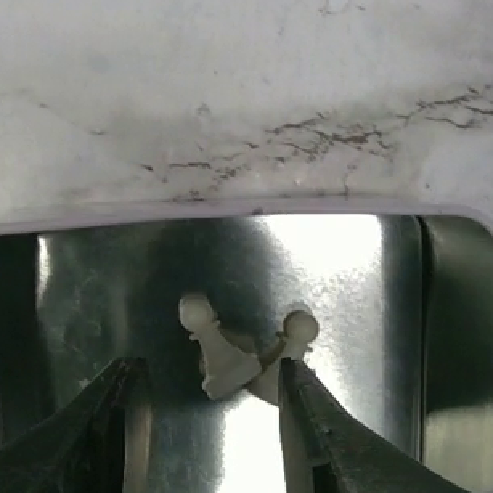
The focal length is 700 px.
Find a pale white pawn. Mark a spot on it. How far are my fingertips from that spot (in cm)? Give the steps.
Where the fingertips would meet: at (212, 372), depth ≈ 14.9 cm
Pale white pawn: at (296, 334), depth ≈ 18.3 cm
Forward = object depth - fingertip depth = 18.3 - 14.9 = 3.4 cm
Right of the fingertips ≈ 2.1 cm
Down from the fingertips ≈ -0.5 cm
Distance = √(forward² + right² + down²) = √(3.4² + 2.1² + (-0.5)²) = 4.0 cm
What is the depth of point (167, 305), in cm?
18.2
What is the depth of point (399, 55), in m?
0.178
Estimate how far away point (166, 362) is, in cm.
18.4
